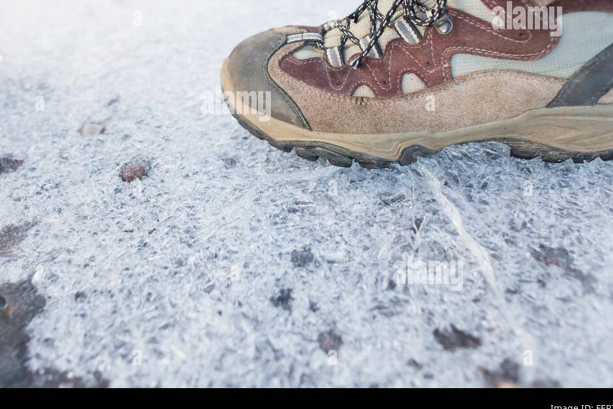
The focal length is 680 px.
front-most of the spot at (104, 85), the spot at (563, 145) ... the spot at (563, 145)
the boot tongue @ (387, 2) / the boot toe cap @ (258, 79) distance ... 10.2 cm
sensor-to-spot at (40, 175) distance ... 50.3 cm
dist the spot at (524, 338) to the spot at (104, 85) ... 39.5 cm
